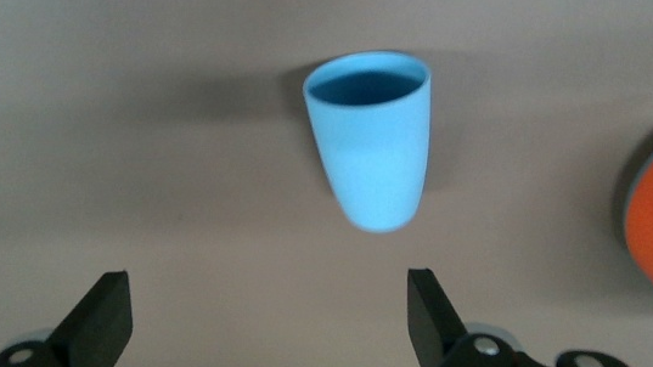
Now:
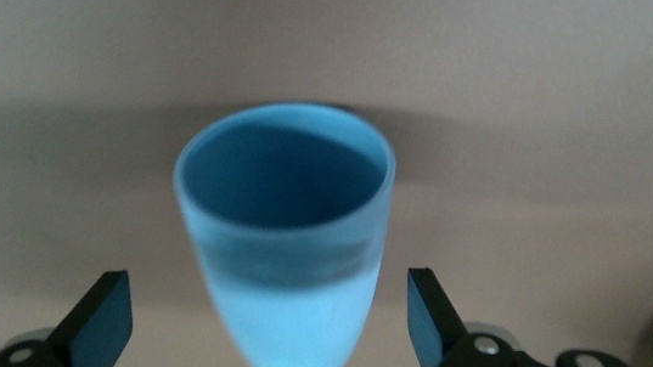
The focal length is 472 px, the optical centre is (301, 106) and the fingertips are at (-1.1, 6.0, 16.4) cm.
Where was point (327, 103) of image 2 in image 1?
[382, 51]
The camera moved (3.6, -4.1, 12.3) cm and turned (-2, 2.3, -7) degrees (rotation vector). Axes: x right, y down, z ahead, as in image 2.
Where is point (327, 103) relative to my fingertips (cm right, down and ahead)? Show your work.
Same point in image 1: (382, 51)
Lens distortion: small
With the camera's turn undone = (382, 51) rotated by (2, -2.3, 7) degrees = (370, 44)
Shift in y = 44 - 103 = -59 px
Pixels from centre = 44 - 106 = -62 px
Depth = (focal length · move down - pixels from centre · move ahead) / shift = (472 · (-4.1) - (-62) · 12.3) / (-59) = (-1935.2 - (-762.6)) / (-59) = -1172.6 / (-59) = 19.9 cm
Right of the camera = (x - centre x) · depth / focal length = (327 - 301) · 19.9 / 472 = 1.1 cm
Down from the camera = (y - centre y) · depth / focal length = (103 - 106) · 19.9 / 472 = -0.1 cm
From the fingertips = (right, down, depth) - fingertips = (1.1, -0.1, 19.9) - (-1.1, 6.0, 16.4) = (2.2, -6.1, 3.5) cm
Between the fingers? no
